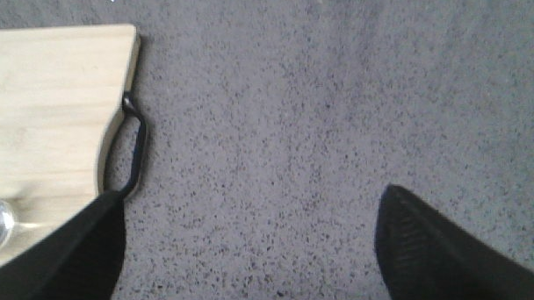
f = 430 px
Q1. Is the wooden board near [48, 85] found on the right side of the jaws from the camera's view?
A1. No

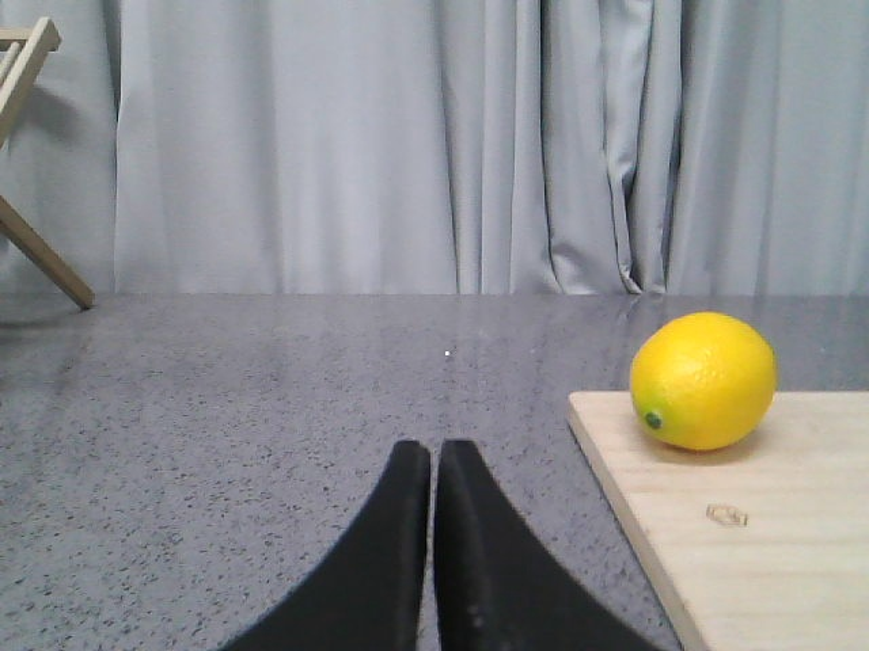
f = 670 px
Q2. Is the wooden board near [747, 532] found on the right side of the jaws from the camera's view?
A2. Yes

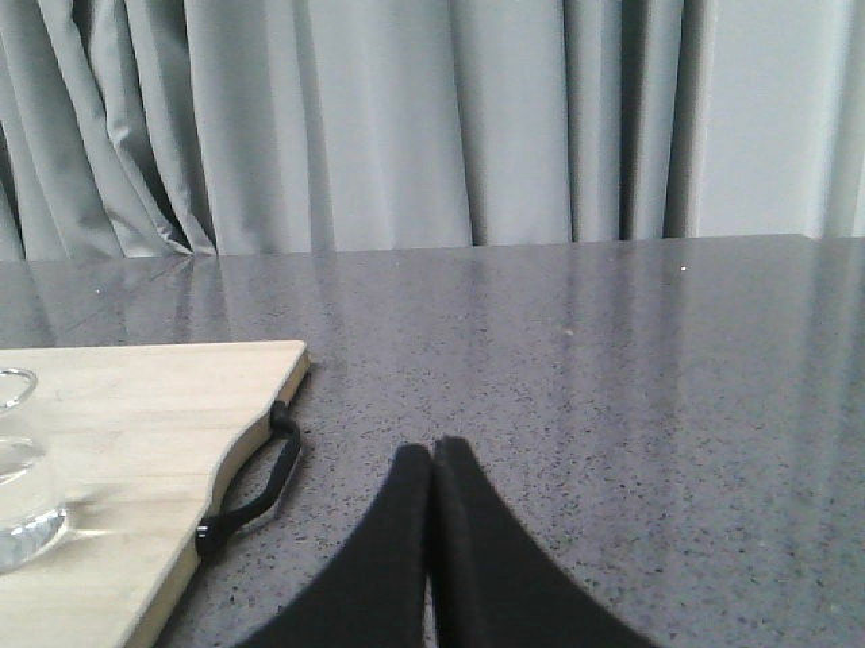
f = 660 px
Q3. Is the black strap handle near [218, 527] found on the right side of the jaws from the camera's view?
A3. No

